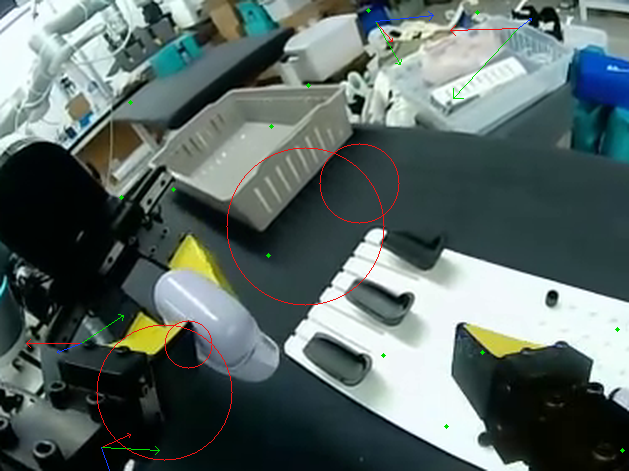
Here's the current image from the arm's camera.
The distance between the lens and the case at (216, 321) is 13 centimeters.
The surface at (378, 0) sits 280 centimeters from the camera.
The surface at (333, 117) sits 49 centimeters from the camera.
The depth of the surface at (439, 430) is 22 centimeters.
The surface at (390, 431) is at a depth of 24 centimeters.
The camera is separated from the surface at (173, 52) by 181 centimeters.
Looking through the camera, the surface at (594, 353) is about 19 centimeters away.
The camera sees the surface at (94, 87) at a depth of 260 centimeters.
